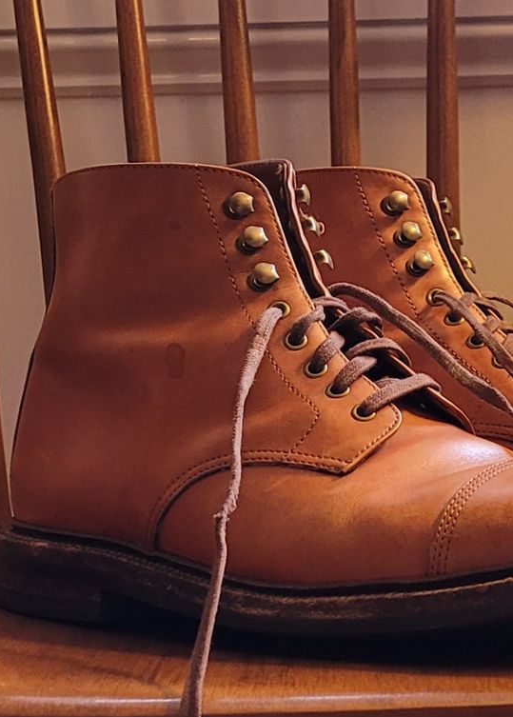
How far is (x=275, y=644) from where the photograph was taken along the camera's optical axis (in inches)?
16.3

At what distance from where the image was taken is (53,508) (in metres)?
0.49

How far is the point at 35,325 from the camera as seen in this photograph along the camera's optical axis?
2.95ft

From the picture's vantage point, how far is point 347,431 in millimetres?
437

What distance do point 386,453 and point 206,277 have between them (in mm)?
101

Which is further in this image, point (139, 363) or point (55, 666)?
point (139, 363)

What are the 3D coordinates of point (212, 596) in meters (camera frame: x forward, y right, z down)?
(0.39, -0.01, 0.07)

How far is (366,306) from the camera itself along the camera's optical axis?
54 centimetres

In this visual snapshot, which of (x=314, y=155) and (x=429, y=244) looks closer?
(x=429, y=244)

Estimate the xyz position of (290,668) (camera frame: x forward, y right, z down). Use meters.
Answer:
(0.38, 0.01, 0.09)

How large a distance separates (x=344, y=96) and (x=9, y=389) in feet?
1.06

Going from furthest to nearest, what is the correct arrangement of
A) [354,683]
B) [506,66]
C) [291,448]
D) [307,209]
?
1. [506,66]
2. [307,209]
3. [291,448]
4. [354,683]

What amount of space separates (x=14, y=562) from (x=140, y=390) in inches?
3.0

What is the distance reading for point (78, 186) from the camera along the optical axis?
51cm

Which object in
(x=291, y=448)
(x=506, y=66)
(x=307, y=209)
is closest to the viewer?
(x=291, y=448)

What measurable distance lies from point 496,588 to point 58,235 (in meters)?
0.25

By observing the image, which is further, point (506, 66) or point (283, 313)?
point (506, 66)

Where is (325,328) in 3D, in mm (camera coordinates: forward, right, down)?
(476, 26, -11)

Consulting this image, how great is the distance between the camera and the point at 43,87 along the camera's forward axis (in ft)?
2.35

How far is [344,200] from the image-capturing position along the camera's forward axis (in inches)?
23.6

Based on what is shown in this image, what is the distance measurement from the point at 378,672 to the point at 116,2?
472 mm

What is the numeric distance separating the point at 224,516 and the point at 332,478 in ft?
0.13

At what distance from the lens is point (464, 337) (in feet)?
1.85
